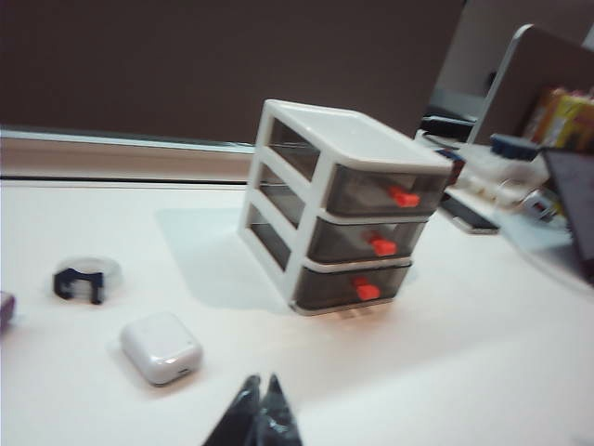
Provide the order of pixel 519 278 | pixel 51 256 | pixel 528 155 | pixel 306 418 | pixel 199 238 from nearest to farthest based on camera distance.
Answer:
pixel 306 418, pixel 51 256, pixel 199 238, pixel 519 278, pixel 528 155

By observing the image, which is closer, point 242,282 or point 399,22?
point 242,282

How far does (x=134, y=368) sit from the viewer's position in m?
0.293

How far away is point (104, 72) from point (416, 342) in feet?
1.720

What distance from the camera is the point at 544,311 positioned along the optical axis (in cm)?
51.8

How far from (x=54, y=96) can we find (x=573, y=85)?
1.148m

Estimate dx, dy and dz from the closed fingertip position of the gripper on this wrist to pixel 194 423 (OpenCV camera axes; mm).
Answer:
(-61, 88, 173)

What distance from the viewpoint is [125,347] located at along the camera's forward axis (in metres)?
0.298

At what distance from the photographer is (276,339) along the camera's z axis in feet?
1.160

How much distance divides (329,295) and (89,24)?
46.0cm

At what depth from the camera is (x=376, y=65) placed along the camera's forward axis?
768 millimetres

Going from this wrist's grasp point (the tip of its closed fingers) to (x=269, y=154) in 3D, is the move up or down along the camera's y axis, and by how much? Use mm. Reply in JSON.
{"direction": "up", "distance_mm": 109}

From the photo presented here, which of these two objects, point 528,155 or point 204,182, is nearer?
point 204,182

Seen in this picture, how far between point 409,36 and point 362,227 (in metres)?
0.545

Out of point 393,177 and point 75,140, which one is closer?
point 393,177

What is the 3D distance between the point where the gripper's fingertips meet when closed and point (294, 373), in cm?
24.4

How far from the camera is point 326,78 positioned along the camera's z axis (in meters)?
0.734

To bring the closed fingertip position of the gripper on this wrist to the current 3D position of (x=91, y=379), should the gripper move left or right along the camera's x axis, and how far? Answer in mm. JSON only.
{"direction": "left", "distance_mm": 130}

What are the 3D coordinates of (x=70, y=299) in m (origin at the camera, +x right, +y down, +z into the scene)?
(-0.185, 0.059, 0.334)

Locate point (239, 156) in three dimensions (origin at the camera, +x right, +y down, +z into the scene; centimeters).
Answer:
(-11.3, -11.8, 73.2)

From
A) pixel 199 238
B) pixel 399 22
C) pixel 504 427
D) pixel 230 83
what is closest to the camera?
pixel 504 427

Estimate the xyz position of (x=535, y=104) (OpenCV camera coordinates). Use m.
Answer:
(0.573, -0.297, 1.051)

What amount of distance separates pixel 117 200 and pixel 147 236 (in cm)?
8.4

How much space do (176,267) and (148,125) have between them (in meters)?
0.323

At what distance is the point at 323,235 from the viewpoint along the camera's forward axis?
360 millimetres

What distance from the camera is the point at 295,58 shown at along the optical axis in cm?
68.9

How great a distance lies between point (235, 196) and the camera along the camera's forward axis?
583 millimetres
